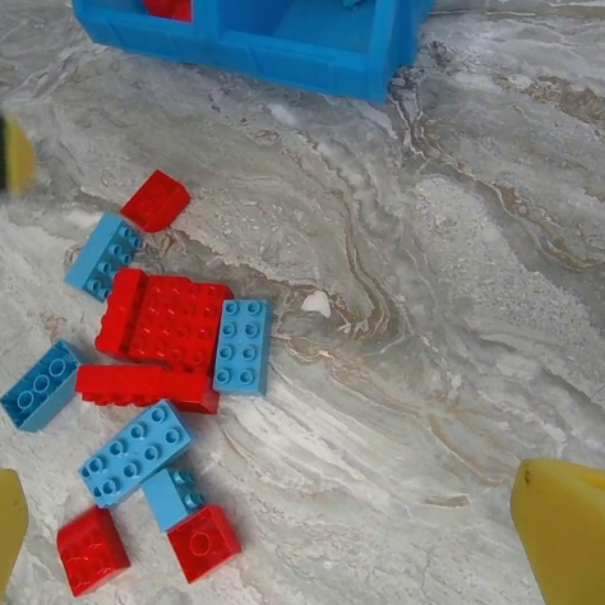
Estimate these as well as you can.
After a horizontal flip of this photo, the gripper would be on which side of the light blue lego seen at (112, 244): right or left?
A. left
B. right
A
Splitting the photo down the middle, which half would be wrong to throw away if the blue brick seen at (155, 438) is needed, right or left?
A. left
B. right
A
